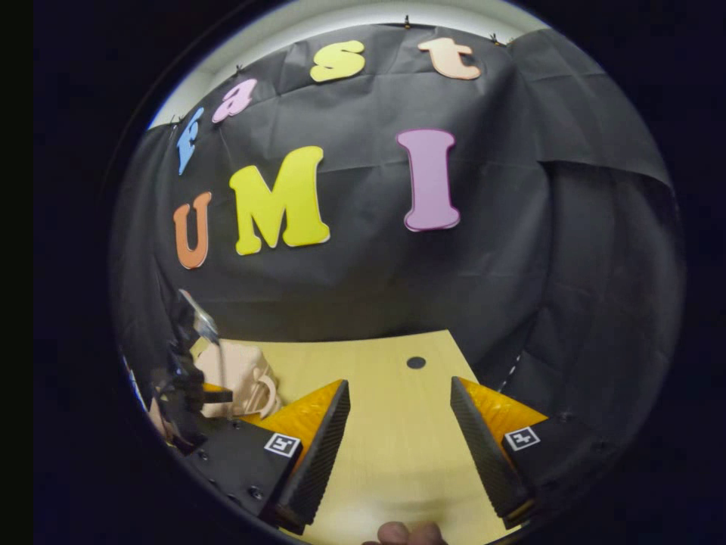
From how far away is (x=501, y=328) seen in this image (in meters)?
0.783

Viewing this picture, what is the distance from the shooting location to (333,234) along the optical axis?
709 millimetres

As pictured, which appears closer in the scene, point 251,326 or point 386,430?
point 386,430

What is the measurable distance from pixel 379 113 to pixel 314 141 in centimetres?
20.9

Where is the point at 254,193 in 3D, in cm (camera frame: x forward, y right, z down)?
(68.9, -34.2, -28.4)

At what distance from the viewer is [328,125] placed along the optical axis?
60.8 cm

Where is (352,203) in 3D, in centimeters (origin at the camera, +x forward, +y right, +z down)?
(67.7, -3.4, -21.9)

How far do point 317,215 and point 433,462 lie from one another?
74.7 cm

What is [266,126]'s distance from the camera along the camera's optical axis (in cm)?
61.8

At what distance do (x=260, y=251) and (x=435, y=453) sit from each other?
0.777 meters

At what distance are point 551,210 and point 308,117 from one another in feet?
2.803

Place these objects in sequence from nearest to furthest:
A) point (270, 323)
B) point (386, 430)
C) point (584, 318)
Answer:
point (386, 430)
point (584, 318)
point (270, 323)

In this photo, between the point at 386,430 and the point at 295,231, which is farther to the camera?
the point at 295,231

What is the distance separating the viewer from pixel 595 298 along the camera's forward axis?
1.676 ft

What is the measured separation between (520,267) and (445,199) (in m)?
0.370

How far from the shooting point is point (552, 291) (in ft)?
2.277

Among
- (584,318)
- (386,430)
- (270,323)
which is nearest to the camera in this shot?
(386,430)

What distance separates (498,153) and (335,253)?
624 millimetres

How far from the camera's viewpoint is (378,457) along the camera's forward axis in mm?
356

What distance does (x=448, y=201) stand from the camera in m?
0.653

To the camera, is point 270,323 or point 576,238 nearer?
point 576,238

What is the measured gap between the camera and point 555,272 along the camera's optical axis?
26.57 inches

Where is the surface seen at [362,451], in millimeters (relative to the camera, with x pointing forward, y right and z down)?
(377, -15, 405)
